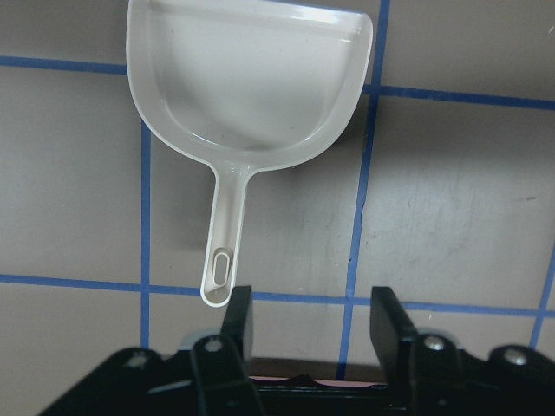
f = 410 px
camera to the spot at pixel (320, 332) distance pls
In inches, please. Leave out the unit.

19.0

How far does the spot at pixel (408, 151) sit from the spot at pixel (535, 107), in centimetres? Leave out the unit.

14.3

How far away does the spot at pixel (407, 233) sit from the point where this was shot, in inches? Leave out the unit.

18.1

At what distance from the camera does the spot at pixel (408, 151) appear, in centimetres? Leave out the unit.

43.9

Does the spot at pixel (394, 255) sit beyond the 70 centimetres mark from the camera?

No.

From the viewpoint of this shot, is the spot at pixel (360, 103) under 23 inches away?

Yes.

